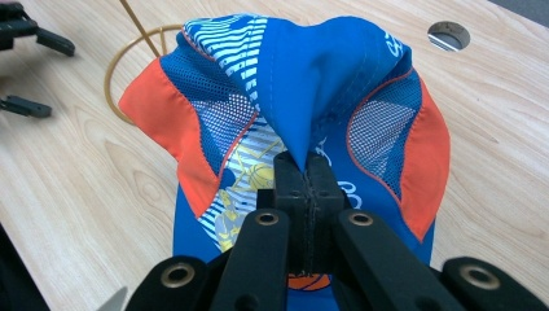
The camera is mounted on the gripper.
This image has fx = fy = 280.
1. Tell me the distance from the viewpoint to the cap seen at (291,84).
10.4 centimeters
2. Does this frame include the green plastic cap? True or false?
False
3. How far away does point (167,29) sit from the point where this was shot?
38.5 centimeters
